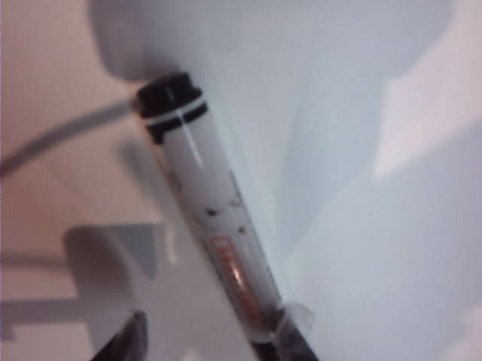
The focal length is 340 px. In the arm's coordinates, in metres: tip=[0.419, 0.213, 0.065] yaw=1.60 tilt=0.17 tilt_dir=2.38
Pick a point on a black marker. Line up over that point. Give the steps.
Black marker: at (202, 202)
Spot straight below the gripper: (212, 265)
Gap right in the picture ~ -0.002 m
Gap up in the picture ~ 0.029 m
Picture right, in the arm's axes = (cos(yaw), sin(yaw)) = (cos(1.60), sin(1.60)) = (-0.029, 1.000)
Picture up, in the arm's axes = (-sin(yaw), cos(yaw)) = (-1.000, -0.029)
Move = gap right * picture right + gap up * picture up = -0.002 * (-0.029, 1.000) + 0.029 * (-1.000, -0.029) = (-0.029, -0.003) m
Goal = tip + move = (0.419, 0.213) + (-0.029, -0.003) = (0.390, 0.210) m
Length of the move = sqrt((-0.029)**2 + (-0.003)**2) = 0.029 m
Lined up before the move (within 0.02 m)? 0.029 >= 0.02, so no
